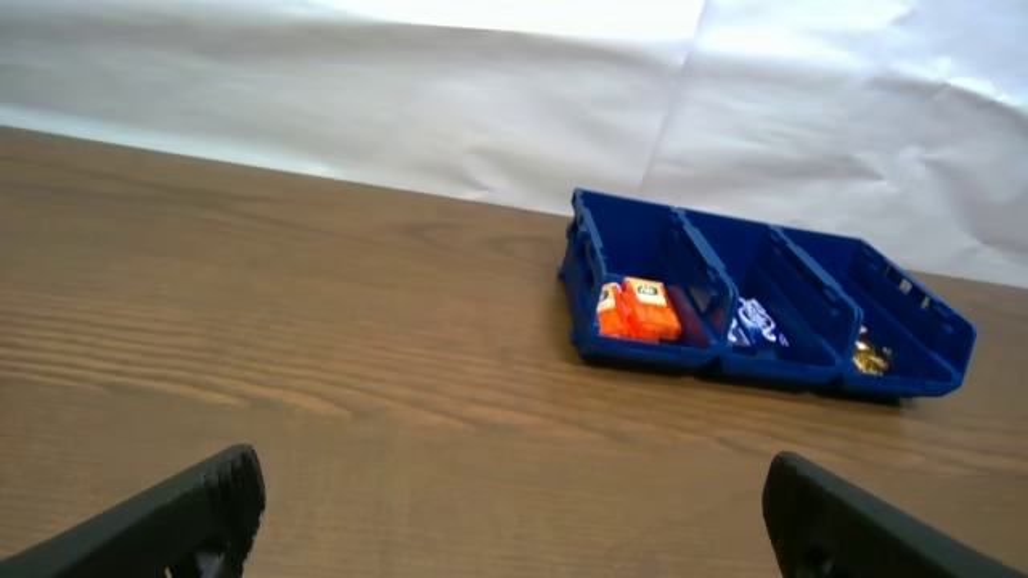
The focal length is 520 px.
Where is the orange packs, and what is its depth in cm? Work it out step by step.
Position in the image: (638, 309)
Edge pixels: (625, 309), (672, 309)
Size in pixels = 672 - 625 = 47 px
Actual size: about 3.8 cm
Depth = focal length * actual size / size in pixels = 520 * 3.8 / 47 = 42.0 cm
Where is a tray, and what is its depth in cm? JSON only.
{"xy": [755, 264], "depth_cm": 50.5}
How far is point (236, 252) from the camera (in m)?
0.443
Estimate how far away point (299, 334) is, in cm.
37.1
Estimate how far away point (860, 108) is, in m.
0.548
